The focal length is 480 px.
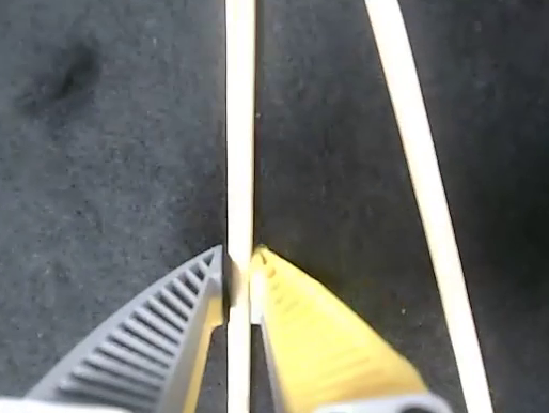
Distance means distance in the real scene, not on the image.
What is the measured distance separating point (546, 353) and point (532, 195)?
0.051m

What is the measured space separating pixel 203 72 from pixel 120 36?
2.0 cm

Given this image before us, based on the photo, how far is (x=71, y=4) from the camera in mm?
106

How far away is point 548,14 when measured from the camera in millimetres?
112

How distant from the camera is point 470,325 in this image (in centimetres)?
14.4

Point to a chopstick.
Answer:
[238,97]

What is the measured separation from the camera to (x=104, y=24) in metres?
0.108

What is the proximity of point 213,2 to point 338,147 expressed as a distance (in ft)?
0.152

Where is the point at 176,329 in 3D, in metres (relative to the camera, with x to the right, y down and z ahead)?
(-0.020, 0.025, 0.099)

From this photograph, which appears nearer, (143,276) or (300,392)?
(300,392)

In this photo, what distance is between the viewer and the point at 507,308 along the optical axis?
14.1cm

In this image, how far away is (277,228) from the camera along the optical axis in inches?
5.25

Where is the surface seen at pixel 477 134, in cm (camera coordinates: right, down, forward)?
(5.1, -1.8, 12.3)

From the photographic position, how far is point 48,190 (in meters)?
0.122

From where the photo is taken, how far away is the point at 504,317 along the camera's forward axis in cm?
14.2

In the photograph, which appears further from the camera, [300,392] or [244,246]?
[244,246]

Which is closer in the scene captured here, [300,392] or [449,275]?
[300,392]
